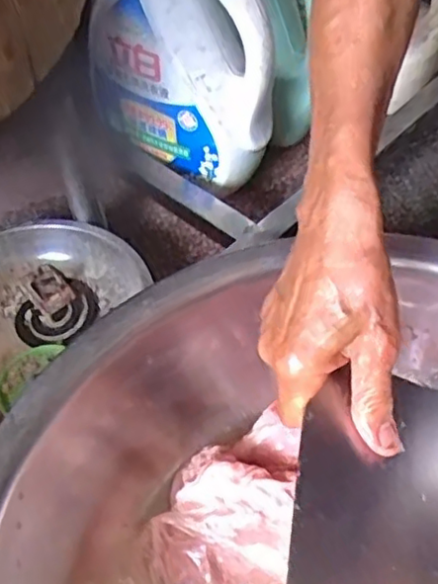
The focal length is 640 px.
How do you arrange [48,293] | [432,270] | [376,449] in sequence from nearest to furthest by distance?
[376,449] < [432,270] < [48,293]

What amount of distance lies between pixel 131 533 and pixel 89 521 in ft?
0.095

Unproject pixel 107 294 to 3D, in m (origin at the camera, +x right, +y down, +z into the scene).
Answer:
(-0.097, 0.003, 0.565)

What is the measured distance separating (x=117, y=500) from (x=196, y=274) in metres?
0.163

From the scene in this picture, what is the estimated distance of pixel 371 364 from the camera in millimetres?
334

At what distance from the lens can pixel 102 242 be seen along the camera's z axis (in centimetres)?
56.5

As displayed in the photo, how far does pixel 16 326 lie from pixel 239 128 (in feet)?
0.833

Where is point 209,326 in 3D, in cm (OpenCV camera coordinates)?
(-0.7, 2.4, 44.1)

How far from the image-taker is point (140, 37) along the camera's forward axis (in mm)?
518

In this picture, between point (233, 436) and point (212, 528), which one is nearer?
point (212, 528)

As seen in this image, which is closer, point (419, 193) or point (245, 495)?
point (245, 495)

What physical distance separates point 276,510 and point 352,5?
30.3 cm

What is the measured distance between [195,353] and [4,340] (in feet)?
0.646

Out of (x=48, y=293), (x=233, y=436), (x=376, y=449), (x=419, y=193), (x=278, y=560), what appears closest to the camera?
(x=376, y=449)

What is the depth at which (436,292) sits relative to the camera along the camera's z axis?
444mm

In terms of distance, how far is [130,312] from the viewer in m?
0.406

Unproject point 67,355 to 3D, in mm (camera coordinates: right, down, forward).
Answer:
(-91, 39, 389)

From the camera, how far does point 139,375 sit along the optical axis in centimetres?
42.3

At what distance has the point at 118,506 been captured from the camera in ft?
1.420

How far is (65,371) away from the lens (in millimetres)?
385

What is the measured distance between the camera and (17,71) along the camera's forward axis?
39.3 cm

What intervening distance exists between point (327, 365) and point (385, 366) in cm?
3.2

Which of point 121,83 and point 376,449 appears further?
point 121,83
